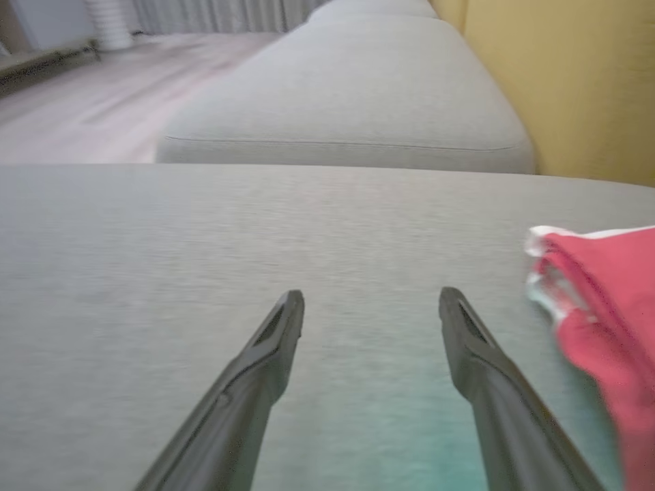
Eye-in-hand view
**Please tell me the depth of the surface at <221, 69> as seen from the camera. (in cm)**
About 220.6cm

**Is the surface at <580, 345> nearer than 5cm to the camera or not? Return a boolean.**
False

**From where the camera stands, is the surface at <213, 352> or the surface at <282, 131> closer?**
The surface at <213, 352>

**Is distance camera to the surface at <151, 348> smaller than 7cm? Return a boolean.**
False

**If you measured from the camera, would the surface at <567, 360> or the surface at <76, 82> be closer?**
The surface at <567, 360>

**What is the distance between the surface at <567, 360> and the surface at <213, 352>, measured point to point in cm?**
About 15.9cm

